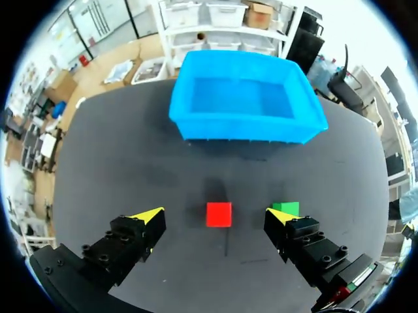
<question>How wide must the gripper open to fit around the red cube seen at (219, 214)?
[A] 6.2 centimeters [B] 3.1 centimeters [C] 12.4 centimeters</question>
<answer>B</answer>
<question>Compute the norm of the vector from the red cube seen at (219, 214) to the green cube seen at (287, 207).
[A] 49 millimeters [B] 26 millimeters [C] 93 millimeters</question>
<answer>C</answer>
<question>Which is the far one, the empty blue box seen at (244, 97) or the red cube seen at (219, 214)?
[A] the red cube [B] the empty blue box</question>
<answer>B</answer>
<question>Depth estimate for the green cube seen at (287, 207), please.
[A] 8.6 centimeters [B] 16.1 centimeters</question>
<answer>B</answer>
